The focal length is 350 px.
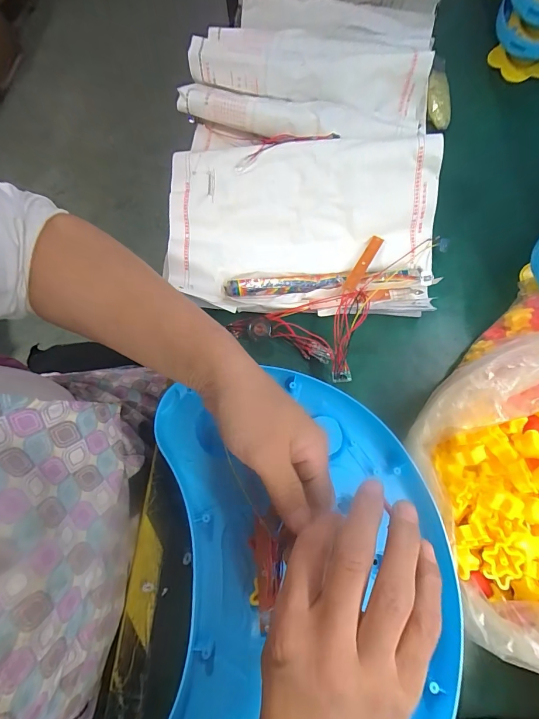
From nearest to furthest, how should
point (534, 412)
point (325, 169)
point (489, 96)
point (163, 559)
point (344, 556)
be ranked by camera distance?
point (344, 556) → point (534, 412) → point (163, 559) → point (325, 169) → point (489, 96)

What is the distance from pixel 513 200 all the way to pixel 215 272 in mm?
410

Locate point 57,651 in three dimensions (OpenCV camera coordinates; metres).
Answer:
(-0.116, 0.160, 0.191)

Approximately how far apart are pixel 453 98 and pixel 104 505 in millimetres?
629

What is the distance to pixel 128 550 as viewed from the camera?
0.31 meters

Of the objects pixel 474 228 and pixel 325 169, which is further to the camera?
pixel 474 228

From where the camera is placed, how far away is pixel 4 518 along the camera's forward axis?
176mm

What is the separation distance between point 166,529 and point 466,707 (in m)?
0.28

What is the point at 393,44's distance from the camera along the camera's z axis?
0.44 m

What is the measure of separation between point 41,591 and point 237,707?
0.18 m

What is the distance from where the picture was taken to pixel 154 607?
301 mm

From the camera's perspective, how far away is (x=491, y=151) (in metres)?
0.47

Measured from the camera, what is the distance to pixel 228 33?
452 millimetres

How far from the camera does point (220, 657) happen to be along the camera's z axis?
261mm

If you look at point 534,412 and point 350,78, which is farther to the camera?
point 350,78

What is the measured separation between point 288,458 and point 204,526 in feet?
0.39

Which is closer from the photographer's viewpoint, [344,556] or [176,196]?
[344,556]

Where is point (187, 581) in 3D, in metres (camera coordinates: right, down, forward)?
(-0.072, 0.195, 0.304)

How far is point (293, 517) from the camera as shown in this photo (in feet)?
0.72

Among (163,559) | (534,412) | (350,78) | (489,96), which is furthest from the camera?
(489,96)

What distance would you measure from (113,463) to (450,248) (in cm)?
39.1

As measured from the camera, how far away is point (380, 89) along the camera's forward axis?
40.9 cm

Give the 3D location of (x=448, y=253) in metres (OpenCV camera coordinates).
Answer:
(0.195, -0.115, 0.381)
